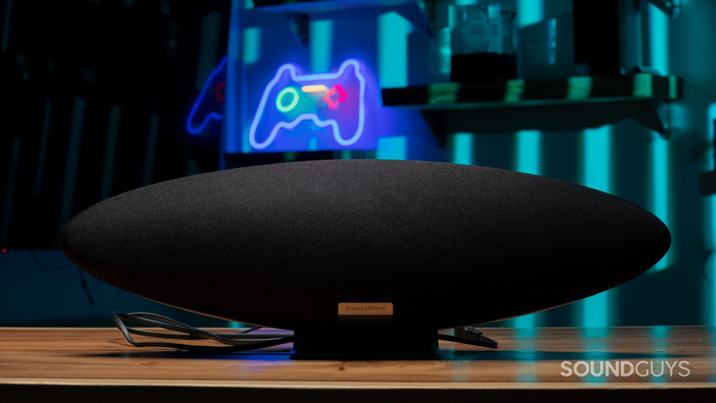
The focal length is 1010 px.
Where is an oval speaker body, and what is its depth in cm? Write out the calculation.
Pixel: (365, 241)
Edges: (60, 241), (670, 241)
Size in the image = 670 − 60 = 610 px
Physical size ≈ 64.5 cm
Depth = focal length × physical size / size in the image = 1010 × 64.5 / 610 = 106.8 cm
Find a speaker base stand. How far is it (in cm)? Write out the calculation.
Pixel: (367, 344)
Edges: (293, 346), (437, 343)
Size in the image = √((437 − 293)² + (346 − 343)²) = 144 px
Physical size ≈ 15.5 cm
Depth = focal length × physical size / size in the image = 1010 × 15.5 / 144 = 108.7 cm
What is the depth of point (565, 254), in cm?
106.0
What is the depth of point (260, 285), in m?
1.064
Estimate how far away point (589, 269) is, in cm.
106.5
